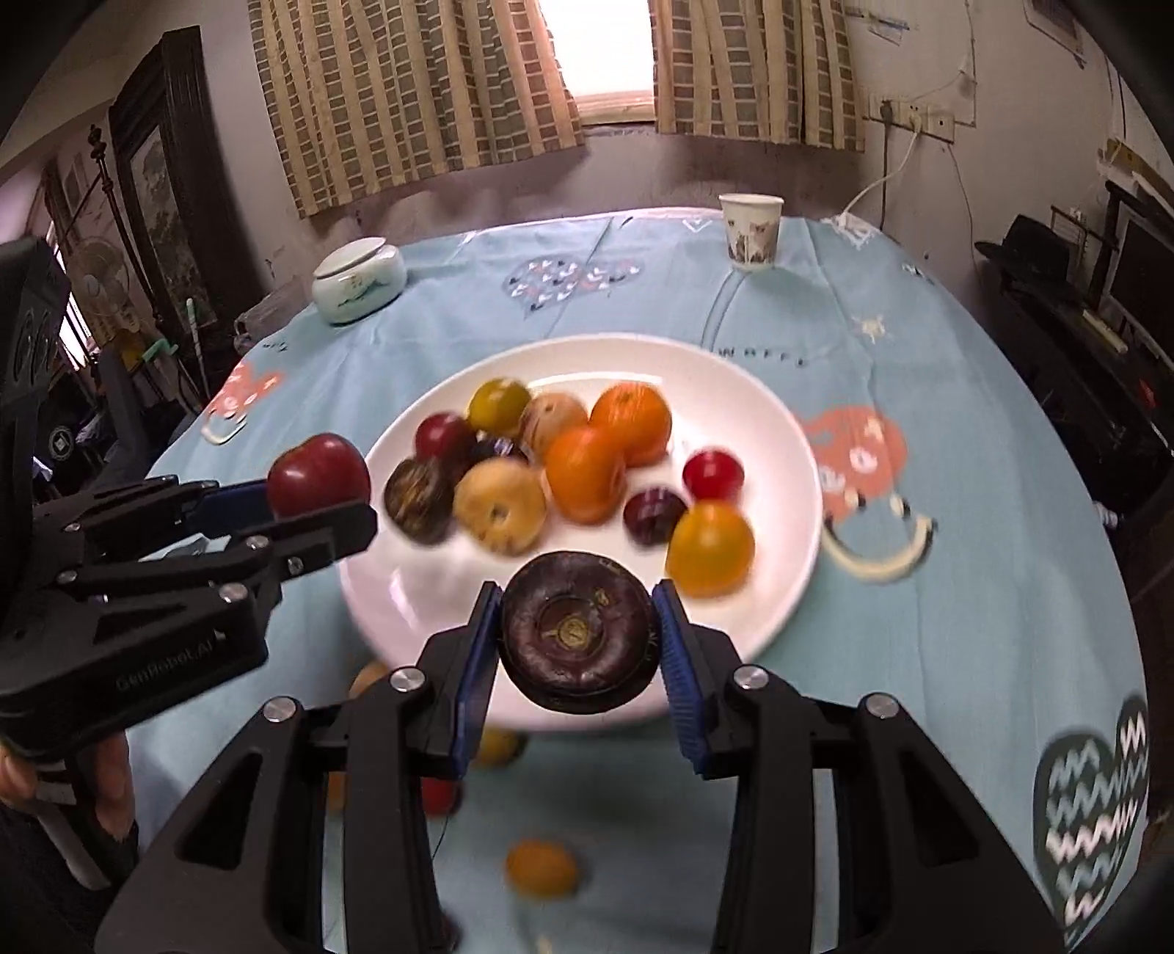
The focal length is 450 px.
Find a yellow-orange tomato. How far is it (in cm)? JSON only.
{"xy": [629, 409], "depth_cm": 23.9}
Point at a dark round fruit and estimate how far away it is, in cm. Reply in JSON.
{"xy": [580, 627], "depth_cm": 9.8}
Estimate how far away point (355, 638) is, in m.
0.213
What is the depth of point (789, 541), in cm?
19.0
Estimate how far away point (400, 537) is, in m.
0.243
